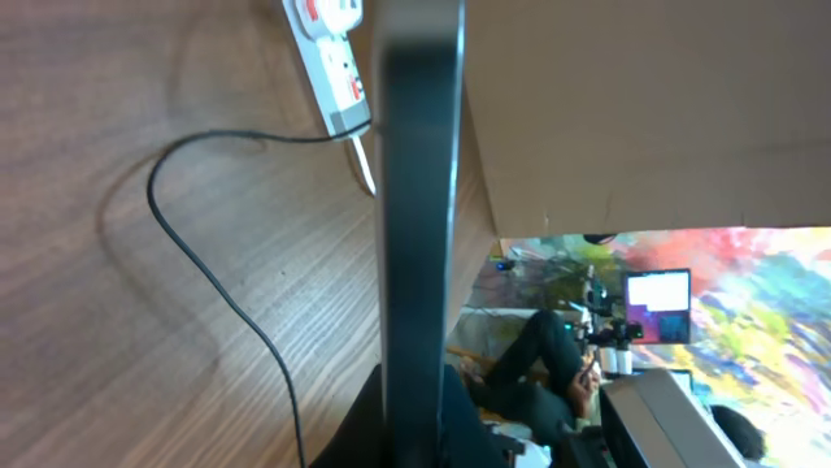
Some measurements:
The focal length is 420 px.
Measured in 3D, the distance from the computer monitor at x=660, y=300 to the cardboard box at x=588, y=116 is 1885 mm.
